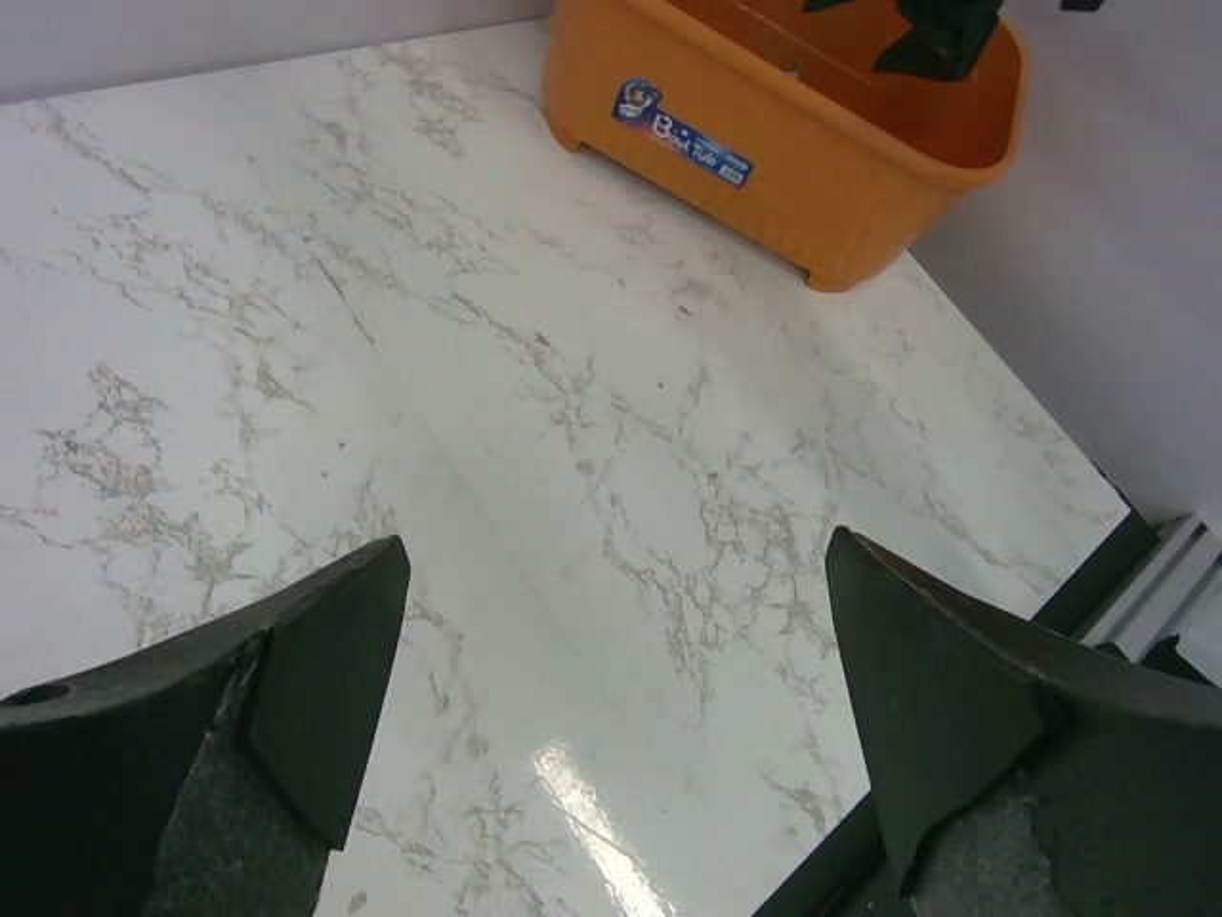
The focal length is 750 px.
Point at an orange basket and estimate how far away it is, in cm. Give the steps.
Location: (802, 163)
Edge pixels: (564, 146), (1016, 146)
Apparent span = 1016 - 564 = 452 px
True span ≈ 36.0 cm
Distance from the camera = focal length × true span / apparent span = 750 × 36.0 / 452 = 59.7 cm
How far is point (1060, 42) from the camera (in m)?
0.62
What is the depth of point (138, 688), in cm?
7.5
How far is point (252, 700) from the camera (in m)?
0.09
